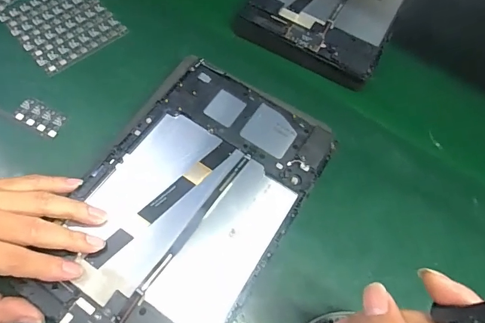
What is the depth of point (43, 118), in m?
0.36
